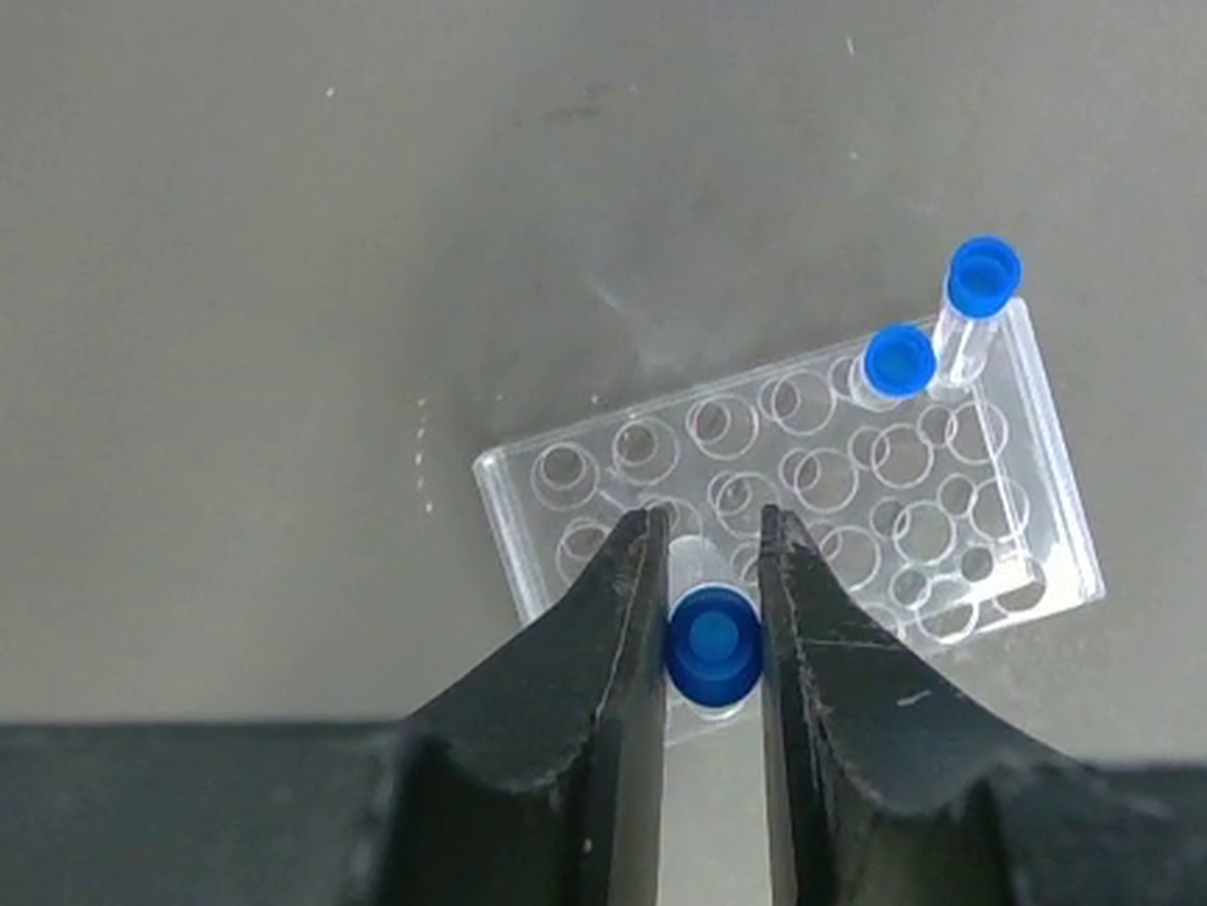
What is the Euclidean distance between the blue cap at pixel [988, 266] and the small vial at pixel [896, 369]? about 2.6 cm
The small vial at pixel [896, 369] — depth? about 19.8 cm
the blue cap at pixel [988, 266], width about 1.3 cm
